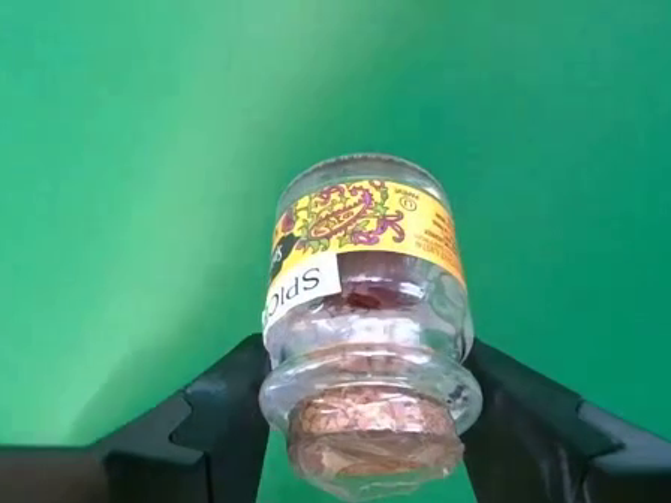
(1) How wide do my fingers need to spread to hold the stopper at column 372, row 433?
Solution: It's about 2.7 cm across.
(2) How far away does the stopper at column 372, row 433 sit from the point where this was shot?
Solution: That's 7.2 cm.
